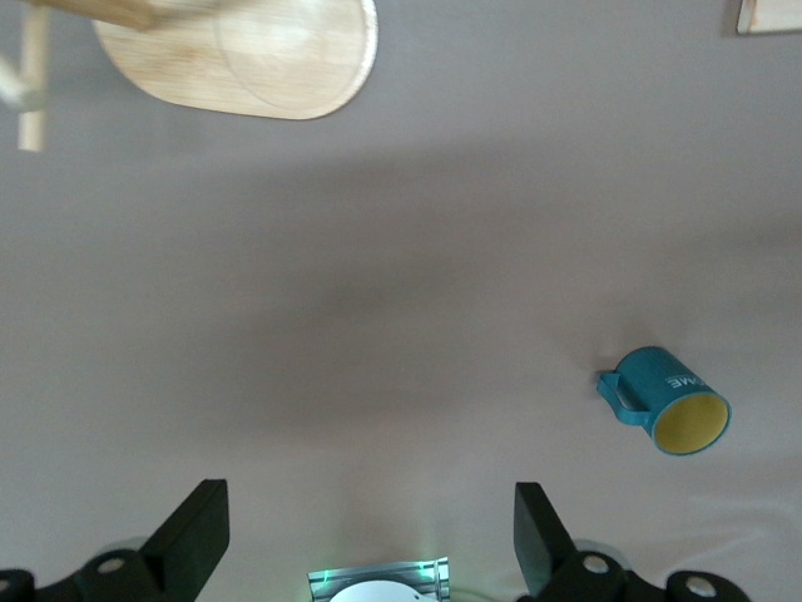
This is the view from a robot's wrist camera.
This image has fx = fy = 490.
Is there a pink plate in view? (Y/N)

N

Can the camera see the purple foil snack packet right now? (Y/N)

N

